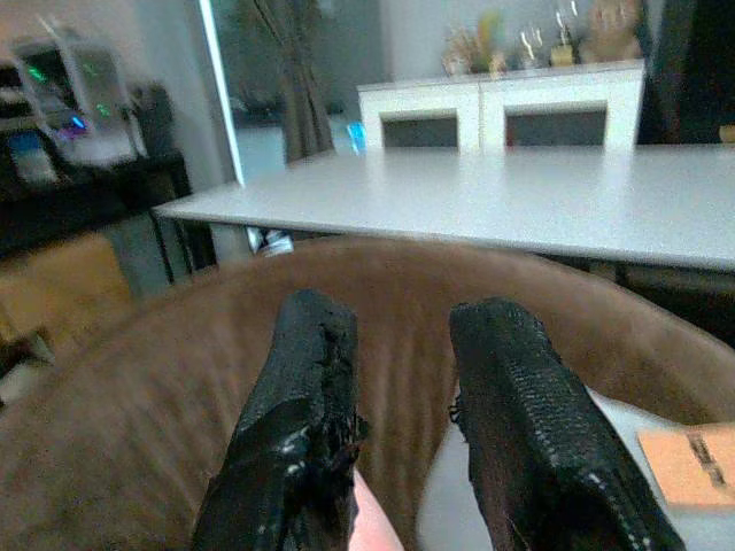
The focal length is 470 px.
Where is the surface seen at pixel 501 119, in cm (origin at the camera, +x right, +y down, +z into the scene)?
(33.1, -38.5, 118.5)

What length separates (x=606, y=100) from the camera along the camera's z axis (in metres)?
1.056

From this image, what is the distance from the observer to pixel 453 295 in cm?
52.1

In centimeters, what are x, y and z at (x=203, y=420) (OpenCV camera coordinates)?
(-20.6, 18.4, 57.9)

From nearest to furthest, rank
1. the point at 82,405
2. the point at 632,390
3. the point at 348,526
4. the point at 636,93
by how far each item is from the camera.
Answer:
1. the point at 348,526
2. the point at 632,390
3. the point at 82,405
4. the point at 636,93

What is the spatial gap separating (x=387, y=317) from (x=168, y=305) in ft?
0.952

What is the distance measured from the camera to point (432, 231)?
25.26 inches

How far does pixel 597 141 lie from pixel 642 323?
2.578 feet

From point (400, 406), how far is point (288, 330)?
0.465 m

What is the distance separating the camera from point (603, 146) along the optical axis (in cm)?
106.8

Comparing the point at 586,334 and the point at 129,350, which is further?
the point at 129,350

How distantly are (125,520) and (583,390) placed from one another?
64.0cm

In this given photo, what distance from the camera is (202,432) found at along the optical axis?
57.9cm

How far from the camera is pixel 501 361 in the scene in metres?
0.074

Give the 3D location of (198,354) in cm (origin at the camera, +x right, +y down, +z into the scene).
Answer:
(-21.6, 10.3, 58.6)

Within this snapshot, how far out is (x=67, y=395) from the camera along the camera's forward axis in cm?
53.8

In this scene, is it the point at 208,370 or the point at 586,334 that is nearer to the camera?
the point at 586,334

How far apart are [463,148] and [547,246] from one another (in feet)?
2.282

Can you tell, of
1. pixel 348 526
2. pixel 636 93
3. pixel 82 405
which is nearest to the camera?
pixel 348 526

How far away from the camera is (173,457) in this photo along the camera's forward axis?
0.571 m

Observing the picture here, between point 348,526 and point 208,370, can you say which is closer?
point 348,526

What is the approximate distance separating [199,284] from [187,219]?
1.100 ft

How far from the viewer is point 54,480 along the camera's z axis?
0.515 m
